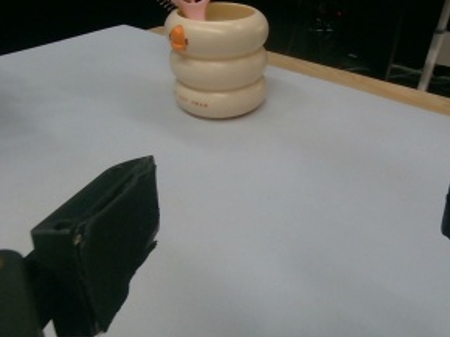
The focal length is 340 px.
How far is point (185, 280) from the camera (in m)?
0.20
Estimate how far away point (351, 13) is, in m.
1.89
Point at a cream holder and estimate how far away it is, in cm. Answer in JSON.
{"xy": [218, 59], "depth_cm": 31.7}
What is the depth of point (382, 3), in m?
1.62
